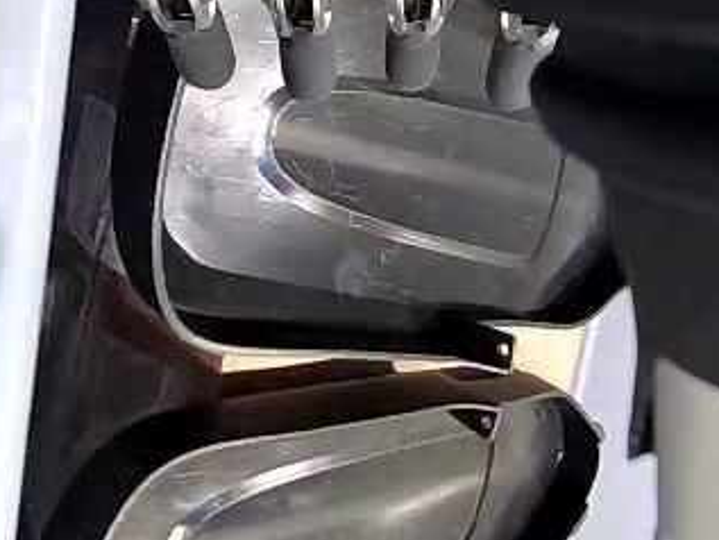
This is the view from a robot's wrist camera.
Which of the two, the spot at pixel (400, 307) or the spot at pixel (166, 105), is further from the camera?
The spot at pixel (400, 307).
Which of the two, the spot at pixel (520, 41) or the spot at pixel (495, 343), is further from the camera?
The spot at pixel (495, 343).
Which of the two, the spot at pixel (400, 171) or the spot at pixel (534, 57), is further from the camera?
The spot at pixel (400, 171).
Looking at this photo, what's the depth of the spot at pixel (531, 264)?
36.6 cm.
